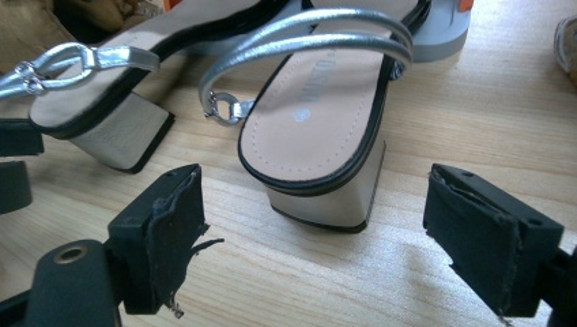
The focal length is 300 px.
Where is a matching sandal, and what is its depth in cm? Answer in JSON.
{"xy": [310, 142], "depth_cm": 11.0}
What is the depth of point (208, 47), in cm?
23.7
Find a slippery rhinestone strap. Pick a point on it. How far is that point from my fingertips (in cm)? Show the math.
Where the fingertips would meet: at (311, 180), depth ≈ 11.2 cm
Slippery rhinestone strap: at (26, 81), depth ≈ 14.5 cm
Ahead = object depth - fingertip depth = 14.5 - 11.2 = 3.3 cm
Right of the fingertips ≈ -13.7 cm
Down from the fingertips ≈ -4.7 cm
Total distance = √(ahead² + right² + down²) = √(3.3² + (-13.7)² + (-4.7)²) = 14.9 cm
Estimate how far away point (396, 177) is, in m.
0.148
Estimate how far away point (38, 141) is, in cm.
19.5
